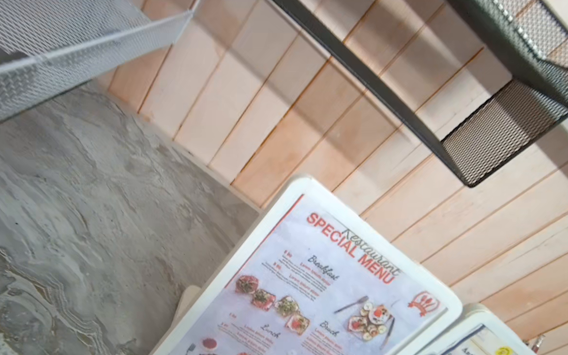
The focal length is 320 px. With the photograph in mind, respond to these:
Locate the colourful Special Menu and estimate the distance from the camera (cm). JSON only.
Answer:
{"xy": [299, 321], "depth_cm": 25.5}

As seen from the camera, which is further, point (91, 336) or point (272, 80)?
point (272, 80)

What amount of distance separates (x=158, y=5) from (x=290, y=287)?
1.139 feet

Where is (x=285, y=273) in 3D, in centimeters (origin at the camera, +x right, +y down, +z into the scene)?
(0.0, 6.7, 23.9)

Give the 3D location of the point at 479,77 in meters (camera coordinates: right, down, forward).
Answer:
(0.241, -0.115, 0.429)

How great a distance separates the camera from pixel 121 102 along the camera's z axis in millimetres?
467

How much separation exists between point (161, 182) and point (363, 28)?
30.9 centimetres

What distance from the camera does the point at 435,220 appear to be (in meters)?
0.541

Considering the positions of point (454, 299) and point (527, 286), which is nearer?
point (454, 299)

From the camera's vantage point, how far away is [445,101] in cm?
44.5

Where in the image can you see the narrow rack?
[516, 120]

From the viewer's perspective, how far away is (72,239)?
299mm

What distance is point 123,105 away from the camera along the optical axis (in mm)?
465

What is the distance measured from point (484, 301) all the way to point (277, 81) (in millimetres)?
531

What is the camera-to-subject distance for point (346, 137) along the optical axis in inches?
18.83

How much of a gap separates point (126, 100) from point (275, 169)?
241mm

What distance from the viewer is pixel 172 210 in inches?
15.85

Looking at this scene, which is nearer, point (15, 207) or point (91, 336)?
point (91, 336)

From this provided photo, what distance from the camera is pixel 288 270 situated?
0.239 meters
